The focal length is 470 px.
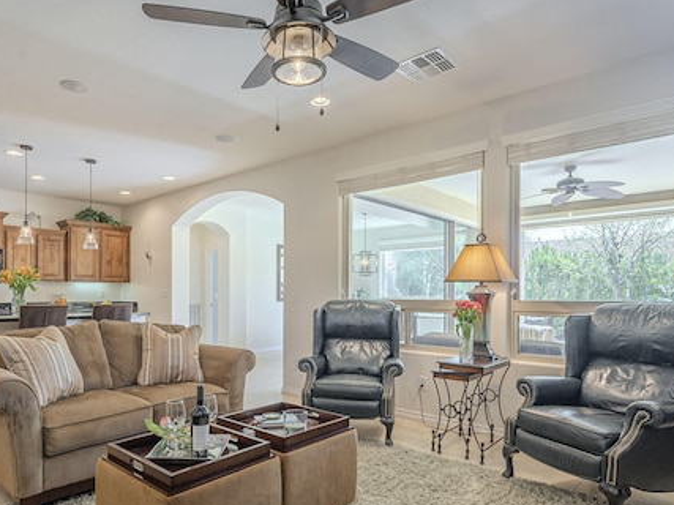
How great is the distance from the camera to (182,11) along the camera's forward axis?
198cm

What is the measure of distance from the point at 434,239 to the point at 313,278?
4.51 feet

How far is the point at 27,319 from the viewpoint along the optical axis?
4283 millimetres

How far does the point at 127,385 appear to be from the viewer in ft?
10.5

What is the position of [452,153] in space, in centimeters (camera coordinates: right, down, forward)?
(99, -86, 430)

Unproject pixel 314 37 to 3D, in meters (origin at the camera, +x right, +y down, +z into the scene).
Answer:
(-0.11, -0.92, 2.08)

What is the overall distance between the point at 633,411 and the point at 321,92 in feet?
9.60

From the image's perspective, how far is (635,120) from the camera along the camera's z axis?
11.5 feet

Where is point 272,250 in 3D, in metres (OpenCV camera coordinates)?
(-1.37, -0.03, 9.62)

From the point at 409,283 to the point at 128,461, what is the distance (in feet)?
11.1

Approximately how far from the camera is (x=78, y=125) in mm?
4274

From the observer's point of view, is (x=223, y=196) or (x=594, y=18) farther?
(x=223, y=196)

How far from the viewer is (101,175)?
609 cm

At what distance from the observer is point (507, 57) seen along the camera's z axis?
11.0 feet

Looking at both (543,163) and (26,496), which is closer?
(26,496)

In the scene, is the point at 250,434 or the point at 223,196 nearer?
the point at 250,434

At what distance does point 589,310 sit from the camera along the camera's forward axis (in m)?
3.63

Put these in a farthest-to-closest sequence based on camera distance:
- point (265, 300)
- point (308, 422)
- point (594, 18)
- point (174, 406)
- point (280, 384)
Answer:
point (265, 300) → point (280, 384) → point (594, 18) → point (308, 422) → point (174, 406)

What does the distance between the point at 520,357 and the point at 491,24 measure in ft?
7.98

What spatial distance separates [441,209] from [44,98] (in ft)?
11.7

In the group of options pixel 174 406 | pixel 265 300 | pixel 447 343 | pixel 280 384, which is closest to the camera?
pixel 174 406

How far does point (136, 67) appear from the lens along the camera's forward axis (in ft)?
10.6

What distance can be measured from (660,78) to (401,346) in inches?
111
